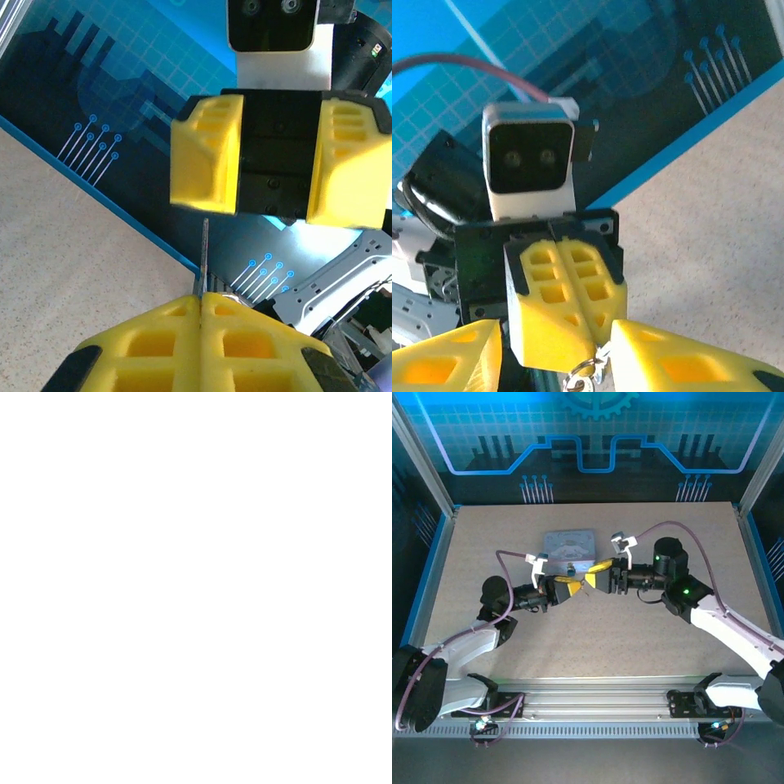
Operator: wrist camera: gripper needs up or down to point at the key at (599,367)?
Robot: down
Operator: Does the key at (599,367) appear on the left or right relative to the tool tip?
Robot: right
